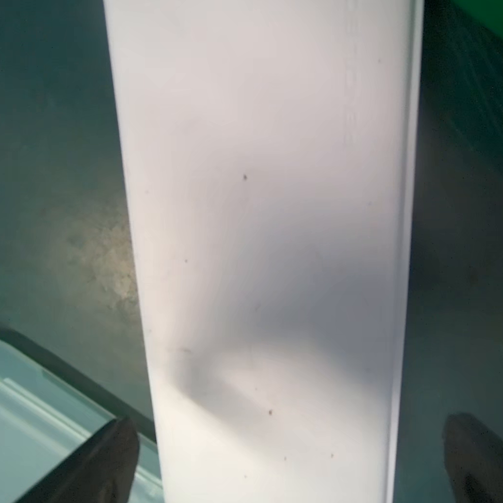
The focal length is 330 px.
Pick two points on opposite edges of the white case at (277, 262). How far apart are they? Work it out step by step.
True size ≈ 8.8 cm
Edge pixels: (135, 262), (408, 262)
Apparent size = 408 − 135 = 273 px
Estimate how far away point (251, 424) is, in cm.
11.9
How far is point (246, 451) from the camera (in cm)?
12.3
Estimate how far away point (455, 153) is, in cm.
12.0
